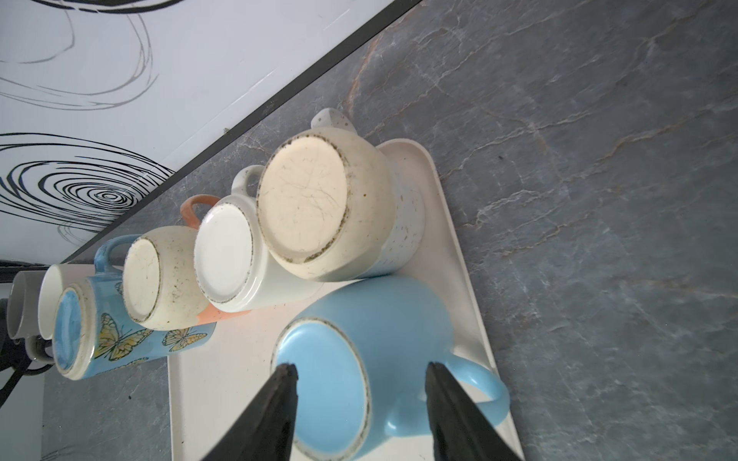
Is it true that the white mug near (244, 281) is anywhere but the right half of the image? yes
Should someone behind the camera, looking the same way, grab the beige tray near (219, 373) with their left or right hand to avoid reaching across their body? left
